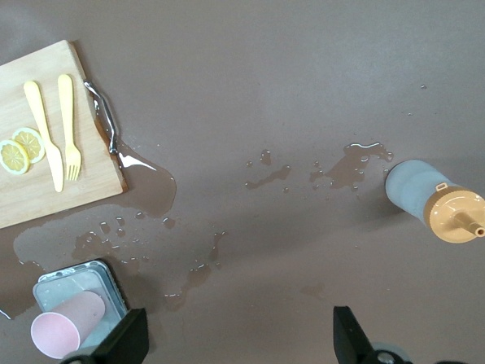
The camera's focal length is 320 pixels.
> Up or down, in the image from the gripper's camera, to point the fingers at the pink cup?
down
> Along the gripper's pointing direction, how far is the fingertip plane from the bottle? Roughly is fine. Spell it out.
one hundred thirty-four millimetres
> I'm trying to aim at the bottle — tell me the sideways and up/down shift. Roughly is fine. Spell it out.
one hundred ninety-six millimetres right / twenty-eight millimetres up
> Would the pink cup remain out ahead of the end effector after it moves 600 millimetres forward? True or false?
false
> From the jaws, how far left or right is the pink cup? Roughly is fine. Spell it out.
two hundred eighty-one millimetres left
